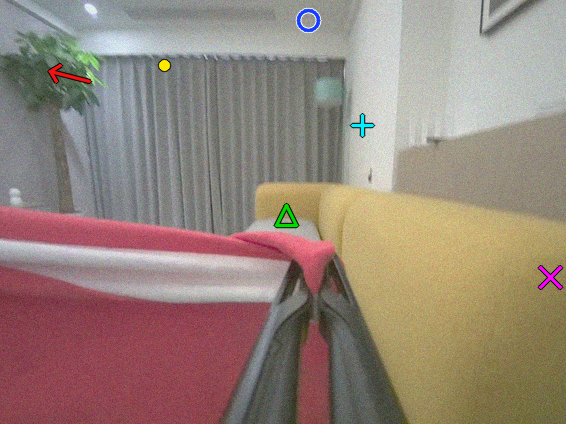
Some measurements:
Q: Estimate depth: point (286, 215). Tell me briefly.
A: The depth of point (286, 215) is 9 feet.
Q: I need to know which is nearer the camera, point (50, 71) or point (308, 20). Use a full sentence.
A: Of the two, point (50, 71) and point (308, 20), the one nearest the camera is point (50, 71).
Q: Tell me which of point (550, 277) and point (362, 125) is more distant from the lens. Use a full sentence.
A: Comparing how far point (550, 277) and point (362, 125) are from the camera, the farther is point (362, 125).
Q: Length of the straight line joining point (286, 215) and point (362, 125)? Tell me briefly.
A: From point (286, 215) to point (362, 125) it is 3 feet.
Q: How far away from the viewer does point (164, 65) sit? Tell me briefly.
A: The image puts point (164, 65) at a depth of 11 feet.
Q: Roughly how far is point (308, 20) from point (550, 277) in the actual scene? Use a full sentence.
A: The vector from point (308, 20) to point (550, 277) has a length of 12 feet.
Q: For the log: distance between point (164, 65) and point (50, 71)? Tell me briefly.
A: The straight-line distance between point (164, 65) and point (50, 71) is 4 feet.
